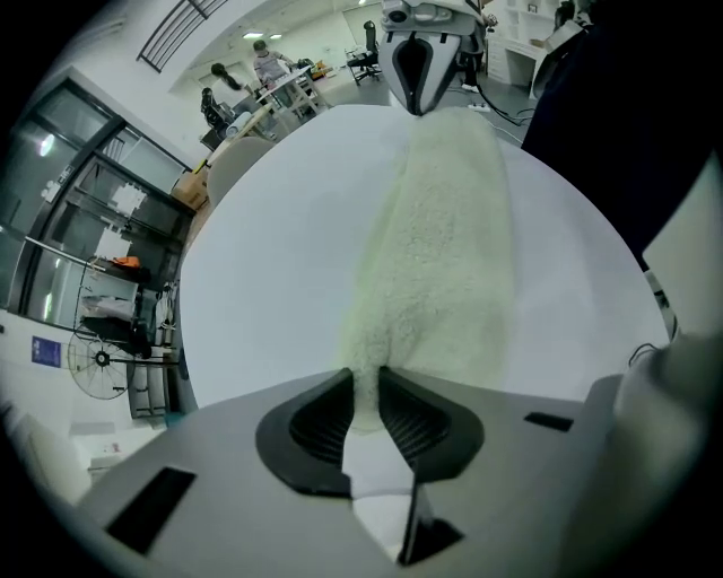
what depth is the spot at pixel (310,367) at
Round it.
Around 16 centimetres.

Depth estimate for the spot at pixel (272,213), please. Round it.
24 centimetres from the camera.

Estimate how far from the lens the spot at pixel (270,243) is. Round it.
That's 22 centimetres.

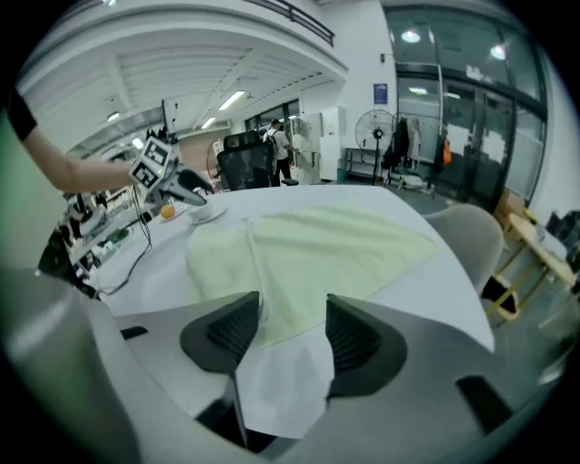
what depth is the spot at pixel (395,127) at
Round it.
Around 182 centimetres.

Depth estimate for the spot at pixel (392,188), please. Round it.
228 centimetres from the camera.

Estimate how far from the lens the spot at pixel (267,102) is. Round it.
That's 353 centimetres.

